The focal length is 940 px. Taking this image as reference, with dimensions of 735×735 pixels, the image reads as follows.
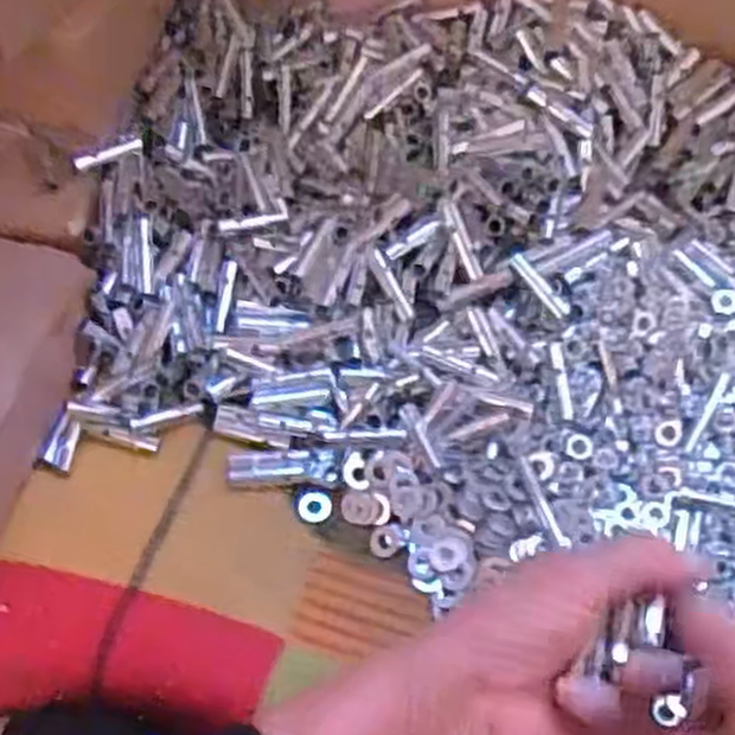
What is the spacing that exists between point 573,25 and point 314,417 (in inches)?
11.96

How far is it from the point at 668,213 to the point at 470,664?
1.074 ft

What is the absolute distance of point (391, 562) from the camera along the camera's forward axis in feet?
1.565

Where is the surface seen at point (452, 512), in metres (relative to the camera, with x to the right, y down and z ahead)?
(0.043, 0.075, 0.480)

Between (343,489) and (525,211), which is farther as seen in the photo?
(525,211)

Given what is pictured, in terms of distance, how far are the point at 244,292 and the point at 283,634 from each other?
0.200 m

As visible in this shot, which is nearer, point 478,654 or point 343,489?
point 478,654

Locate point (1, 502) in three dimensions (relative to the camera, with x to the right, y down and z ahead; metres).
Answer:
(-0.186, 0.068, 0.464)

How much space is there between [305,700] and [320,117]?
1.330 feet

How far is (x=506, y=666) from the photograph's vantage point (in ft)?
1.118

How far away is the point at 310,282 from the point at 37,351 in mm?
151

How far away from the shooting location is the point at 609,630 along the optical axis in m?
0.361

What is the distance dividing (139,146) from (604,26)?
0.967 ft

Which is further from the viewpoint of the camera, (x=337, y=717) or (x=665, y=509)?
(x=665, y=509)

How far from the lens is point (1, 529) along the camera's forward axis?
0.466 meters

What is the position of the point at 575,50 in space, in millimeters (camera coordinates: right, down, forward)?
(122, -185, 604)

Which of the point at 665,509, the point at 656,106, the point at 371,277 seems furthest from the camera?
the point at 656,106

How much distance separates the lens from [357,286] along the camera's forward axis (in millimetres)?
539

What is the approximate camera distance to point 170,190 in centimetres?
57.1

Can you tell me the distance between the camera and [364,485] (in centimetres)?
49.7

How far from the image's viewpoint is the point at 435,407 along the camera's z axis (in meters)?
0.508

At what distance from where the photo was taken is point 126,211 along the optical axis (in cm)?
54.7

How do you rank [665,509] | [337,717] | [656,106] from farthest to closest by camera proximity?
[656,106], [665,509], [337,717]
